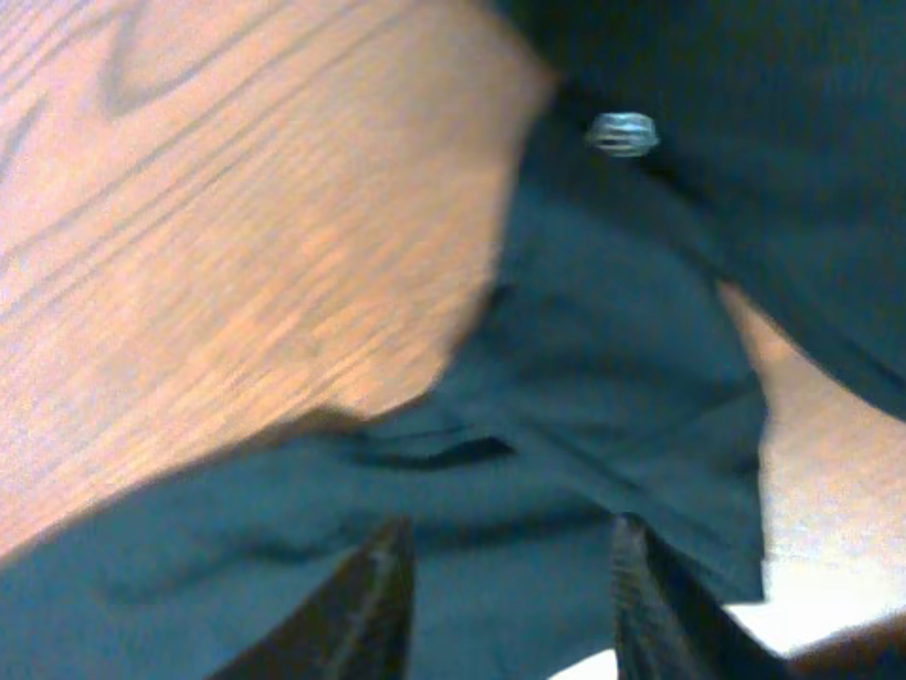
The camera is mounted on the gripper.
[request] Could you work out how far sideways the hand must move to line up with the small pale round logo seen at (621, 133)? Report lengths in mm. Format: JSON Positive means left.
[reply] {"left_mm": -37}
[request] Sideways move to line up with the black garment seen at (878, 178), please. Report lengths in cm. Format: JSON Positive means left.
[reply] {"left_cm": -11.3}
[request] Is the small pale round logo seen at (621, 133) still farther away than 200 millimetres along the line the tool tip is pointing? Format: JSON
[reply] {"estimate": false}
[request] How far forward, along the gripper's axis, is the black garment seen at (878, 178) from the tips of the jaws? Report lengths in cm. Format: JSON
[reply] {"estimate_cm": 12.1}
